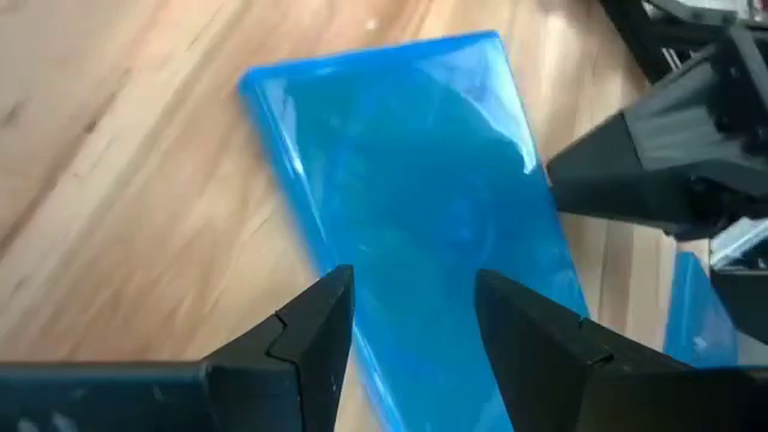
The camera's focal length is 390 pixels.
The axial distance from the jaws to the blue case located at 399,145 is 4.9 centimeters.
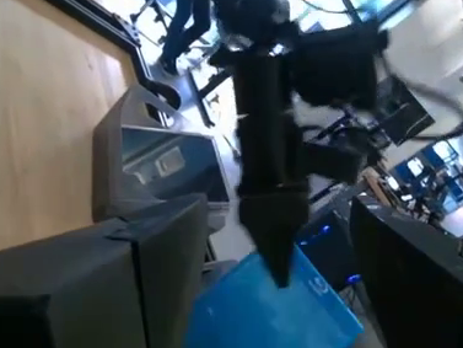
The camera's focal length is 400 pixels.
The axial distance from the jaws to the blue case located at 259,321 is 20.3 centimeters.
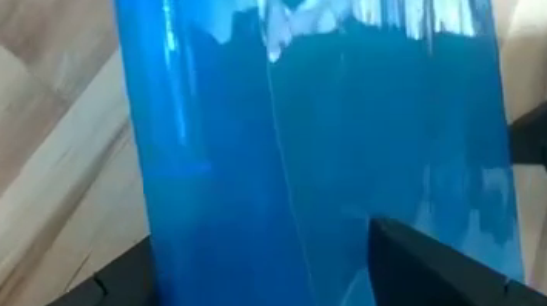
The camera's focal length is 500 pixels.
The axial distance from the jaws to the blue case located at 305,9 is 2.1 centimeters.
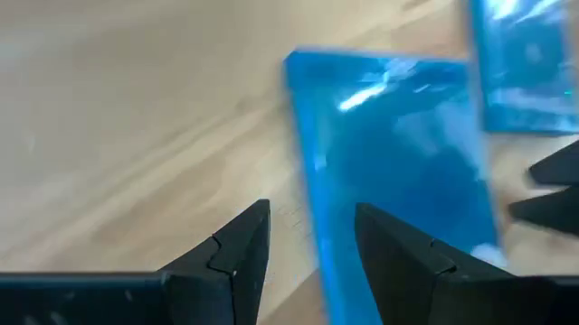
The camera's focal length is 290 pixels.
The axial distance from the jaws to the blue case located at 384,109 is 8.3 centimeters.
